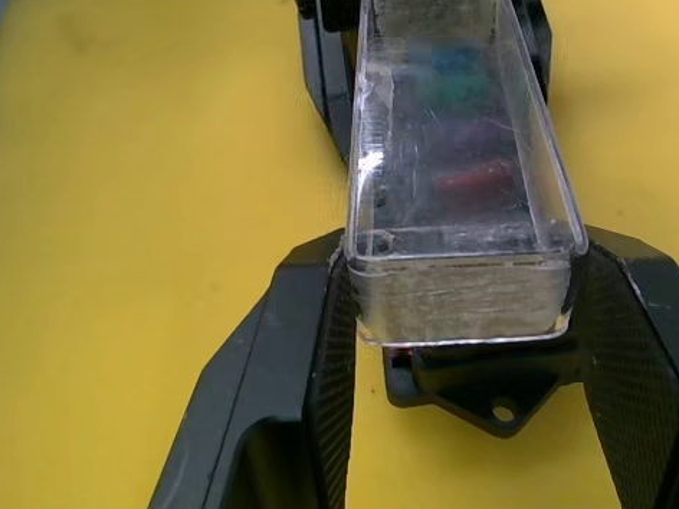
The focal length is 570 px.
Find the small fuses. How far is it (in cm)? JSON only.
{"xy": [452, 127], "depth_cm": 10.9}
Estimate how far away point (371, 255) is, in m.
0.084
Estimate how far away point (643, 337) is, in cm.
6.7
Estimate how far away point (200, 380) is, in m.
0.062
